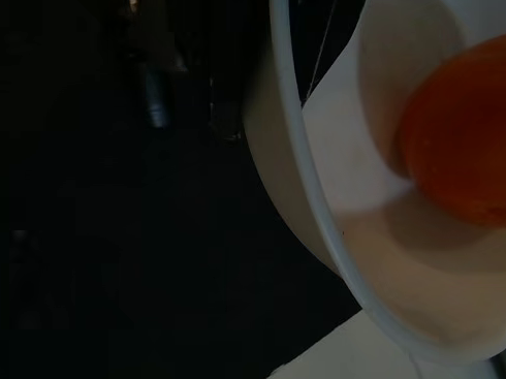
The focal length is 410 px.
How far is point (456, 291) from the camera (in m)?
0.114
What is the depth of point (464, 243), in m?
0.126
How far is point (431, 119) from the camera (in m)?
0.123
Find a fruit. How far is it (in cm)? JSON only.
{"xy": [477, 139], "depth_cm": 11.0}
